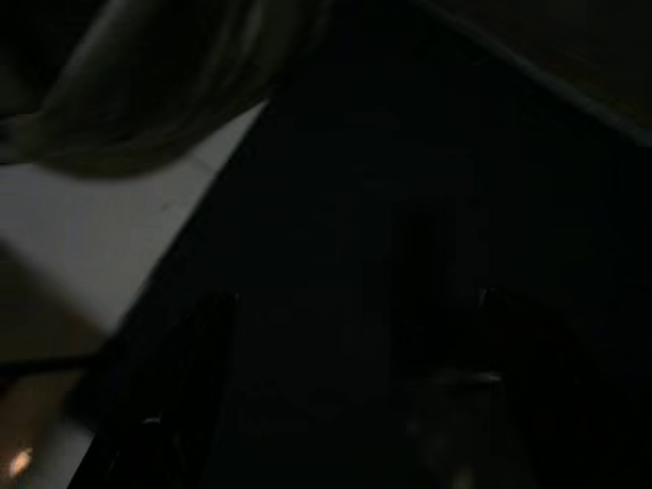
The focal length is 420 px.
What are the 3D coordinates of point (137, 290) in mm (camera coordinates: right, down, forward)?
(-307, 75, 660)

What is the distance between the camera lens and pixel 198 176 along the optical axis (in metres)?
0.68

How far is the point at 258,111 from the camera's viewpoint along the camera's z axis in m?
0.68

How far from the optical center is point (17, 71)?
362mm

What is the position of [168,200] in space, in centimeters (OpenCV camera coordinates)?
(-26.1, -7.0, 67.2)

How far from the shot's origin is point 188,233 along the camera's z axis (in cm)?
66.2

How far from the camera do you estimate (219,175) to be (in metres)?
0.67

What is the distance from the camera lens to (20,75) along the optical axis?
366 millimetres

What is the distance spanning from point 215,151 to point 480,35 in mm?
464

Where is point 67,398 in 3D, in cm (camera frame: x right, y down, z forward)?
(-41.1, 24.4, 64.8)

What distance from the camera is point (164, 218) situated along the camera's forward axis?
0.67m

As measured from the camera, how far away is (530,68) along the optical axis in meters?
0.67

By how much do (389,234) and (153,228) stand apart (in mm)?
379

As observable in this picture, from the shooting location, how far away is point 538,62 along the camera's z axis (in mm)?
650
